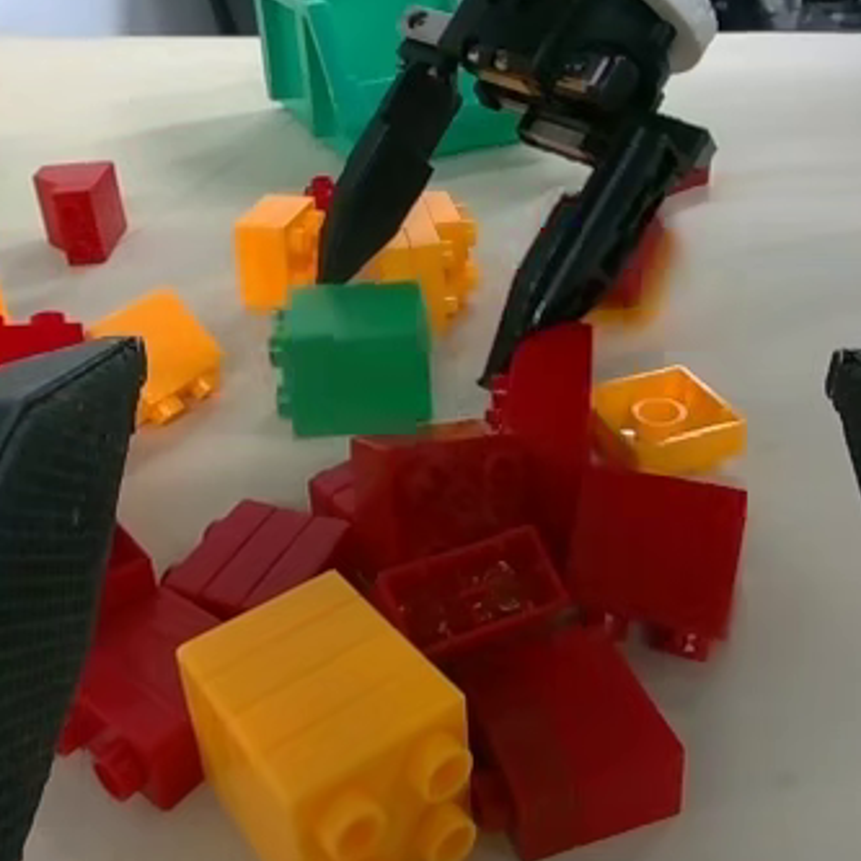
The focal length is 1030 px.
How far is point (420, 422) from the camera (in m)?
0.288
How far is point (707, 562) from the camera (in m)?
0.209
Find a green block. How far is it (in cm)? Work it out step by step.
Pixel: (350, 342)
Endpoints: (275, 362), (427, 357)
Size in the image = √((427 − 275)² + (362 − 357)²) = 152 px
Actual size ≈ 4.2 cm
Depth = focal length × actual size ÷ size in the image = 1030 × 4.2 ÷ 152 = 28.5 cm
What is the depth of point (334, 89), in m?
0.488
